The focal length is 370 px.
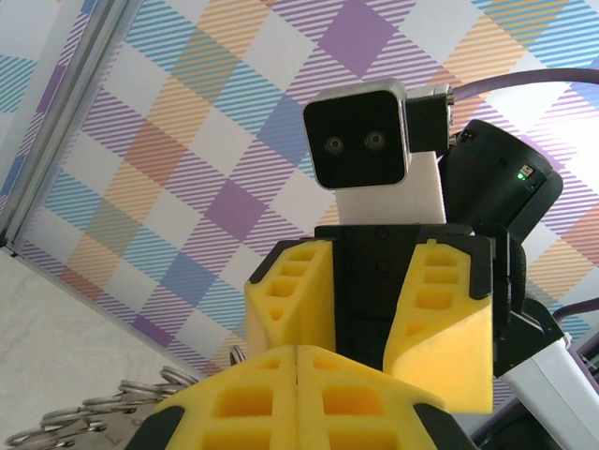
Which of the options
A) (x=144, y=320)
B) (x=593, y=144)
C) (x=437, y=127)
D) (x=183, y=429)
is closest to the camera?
(x=183, y=429)

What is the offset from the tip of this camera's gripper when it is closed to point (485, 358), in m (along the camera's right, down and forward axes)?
(0.053, 0.002, 0.011)

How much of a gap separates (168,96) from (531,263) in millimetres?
700

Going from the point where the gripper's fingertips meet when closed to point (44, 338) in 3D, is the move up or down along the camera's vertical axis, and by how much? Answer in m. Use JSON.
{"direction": "down", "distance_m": 0.143}

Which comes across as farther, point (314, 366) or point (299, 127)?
point (299, 127)

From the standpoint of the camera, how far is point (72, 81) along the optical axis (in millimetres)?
599

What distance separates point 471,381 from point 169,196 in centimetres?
64.7

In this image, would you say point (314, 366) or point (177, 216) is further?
point (177, 216)

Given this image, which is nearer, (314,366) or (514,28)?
(314,366)

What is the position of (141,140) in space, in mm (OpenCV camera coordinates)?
(-271, -153, 650)

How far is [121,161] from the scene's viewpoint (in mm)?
666

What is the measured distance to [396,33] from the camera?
558 mm

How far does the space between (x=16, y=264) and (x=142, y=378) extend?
0.307m

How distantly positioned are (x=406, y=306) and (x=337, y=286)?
61 millimetres

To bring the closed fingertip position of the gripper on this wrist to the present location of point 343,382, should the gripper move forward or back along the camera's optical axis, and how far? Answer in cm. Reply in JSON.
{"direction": "back", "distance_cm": 2.2}

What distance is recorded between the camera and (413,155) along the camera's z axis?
161 millimetres

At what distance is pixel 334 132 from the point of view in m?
0.163

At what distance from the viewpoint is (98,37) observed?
57.8 cm

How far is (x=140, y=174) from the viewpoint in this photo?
670 millimetres

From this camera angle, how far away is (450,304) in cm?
10.9

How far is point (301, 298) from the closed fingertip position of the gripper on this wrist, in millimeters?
34

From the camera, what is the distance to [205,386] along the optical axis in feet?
0.227

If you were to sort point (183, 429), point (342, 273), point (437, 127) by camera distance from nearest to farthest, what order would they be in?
point (183, 429)
point (437, 127)
point (342, 273)

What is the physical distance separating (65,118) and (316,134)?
627 millimetres

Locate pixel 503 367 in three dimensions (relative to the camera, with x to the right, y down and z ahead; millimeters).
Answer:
(142, 96, 248)

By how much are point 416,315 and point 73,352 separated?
0.646 metres

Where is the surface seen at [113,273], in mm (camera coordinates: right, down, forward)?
(-363, 95, 736)
